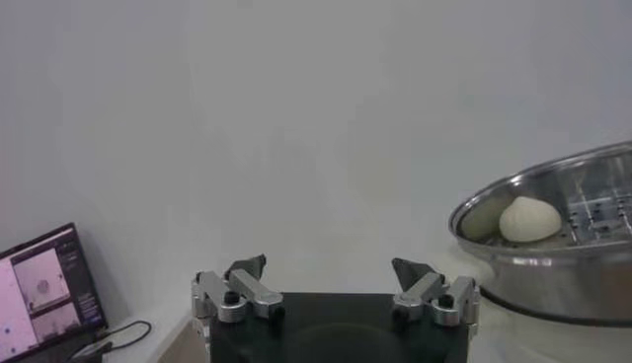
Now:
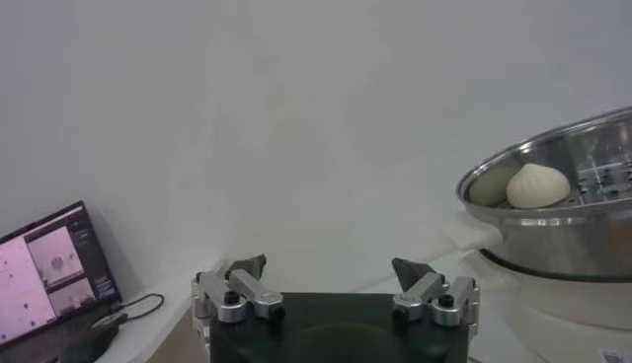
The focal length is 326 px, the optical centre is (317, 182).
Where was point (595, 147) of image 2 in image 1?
[585, 181]
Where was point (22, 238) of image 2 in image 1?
[8, 259]
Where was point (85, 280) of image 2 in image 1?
[70, 305]
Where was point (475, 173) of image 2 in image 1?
[467, 205]
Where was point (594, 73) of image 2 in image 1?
[583, 107]
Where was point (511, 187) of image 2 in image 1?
[503, 220]
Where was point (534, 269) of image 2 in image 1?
[527, 308]
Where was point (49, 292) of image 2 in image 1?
[33, 317]
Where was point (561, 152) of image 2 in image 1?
[551, 185]
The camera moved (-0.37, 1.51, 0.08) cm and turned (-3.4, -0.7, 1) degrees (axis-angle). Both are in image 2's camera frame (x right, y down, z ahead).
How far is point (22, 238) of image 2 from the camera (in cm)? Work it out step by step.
Match in image 1: (8, 259)
Lens distortion: small
With the camera's turn undone = (8, 259) rotated by (3.4, 0.7, -1) degrees = (20, 243)
Shift in y = 243 − 238 = 5 px, too small to triangulate
Depth ≈ 75.5 cm
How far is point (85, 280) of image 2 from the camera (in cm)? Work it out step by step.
Match in image 1: (70, 305)
Lens distortion: small
With the camera's turn undone = (70, 305) rotated by (3.4, 0.7, -1) degrees = (83, 286)
Shift in y = 286 − 280 = 6 px, too small to triangulate
Depth ≈ 74.6 cm
